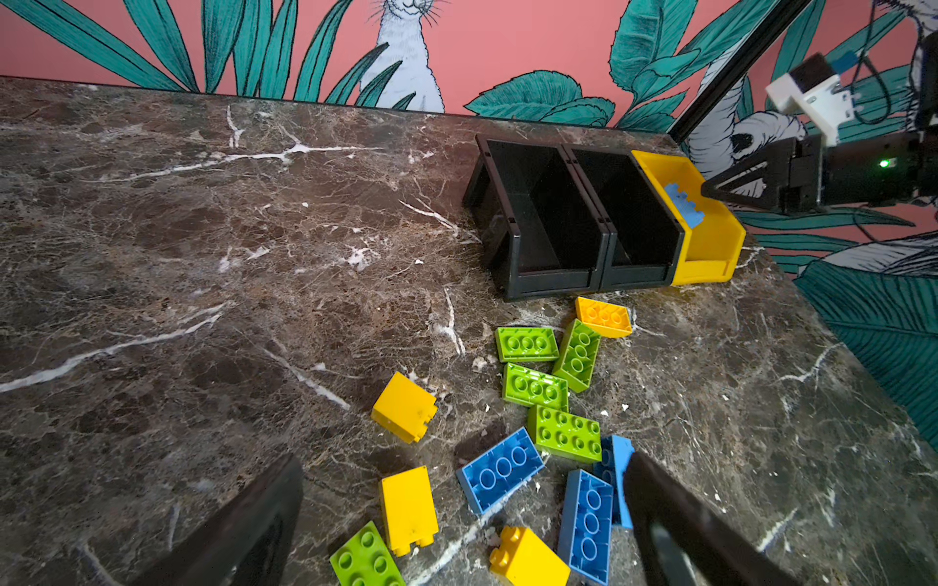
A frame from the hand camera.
Input: To bring the yellow studded plastic brick at (405, 408) horizontally closer to the green lego at (564, 434), is moving it rightward in the image the wrong way?
Output: No.
Input: After the wrist spins the camera half a turn around its viewing axis, where would the yellow studded plastic brick at (405, 408) be relative to the green lego at (564, 434): left or right?
Output: Right.
